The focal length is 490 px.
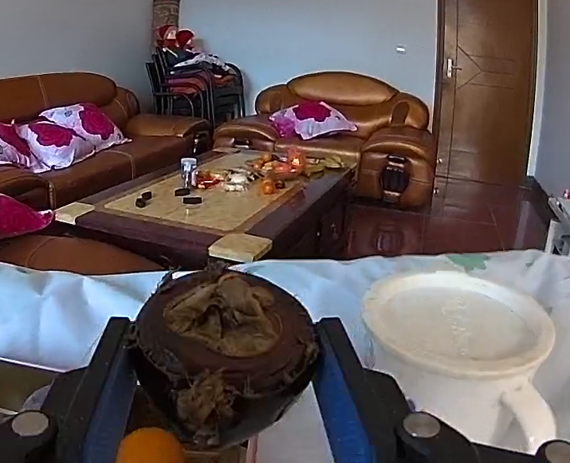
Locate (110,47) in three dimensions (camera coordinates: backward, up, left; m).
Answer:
(-3.712, 1.544, 1.437)

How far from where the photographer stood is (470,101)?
3915 millimetres

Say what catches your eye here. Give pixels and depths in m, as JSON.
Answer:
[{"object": "white mug", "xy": [458, 356], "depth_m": 0.201}, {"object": "mangosteen", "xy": [225, 348], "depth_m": 0.101}]

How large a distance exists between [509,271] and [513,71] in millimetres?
4063

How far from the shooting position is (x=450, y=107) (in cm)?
397.5

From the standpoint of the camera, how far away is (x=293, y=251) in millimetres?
1694

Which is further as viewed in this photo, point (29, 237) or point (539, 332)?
point (29, 237)

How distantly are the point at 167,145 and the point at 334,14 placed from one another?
196.8 centimetres

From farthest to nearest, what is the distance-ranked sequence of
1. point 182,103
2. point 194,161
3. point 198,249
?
point 182,103 → point 194,161 → point 198,249

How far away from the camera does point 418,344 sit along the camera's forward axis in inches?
8.12

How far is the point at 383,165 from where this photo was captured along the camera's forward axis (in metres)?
3.136

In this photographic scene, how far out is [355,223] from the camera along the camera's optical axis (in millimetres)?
3007

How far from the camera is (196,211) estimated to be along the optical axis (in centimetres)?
162.0

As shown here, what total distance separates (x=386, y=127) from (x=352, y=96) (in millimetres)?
427

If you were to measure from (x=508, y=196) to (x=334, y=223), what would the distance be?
2.345 m

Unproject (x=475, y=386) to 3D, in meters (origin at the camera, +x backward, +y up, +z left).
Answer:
(-0.188, -0.065, -0.081)

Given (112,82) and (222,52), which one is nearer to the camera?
(112,82)

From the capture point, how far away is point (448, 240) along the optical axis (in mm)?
2882
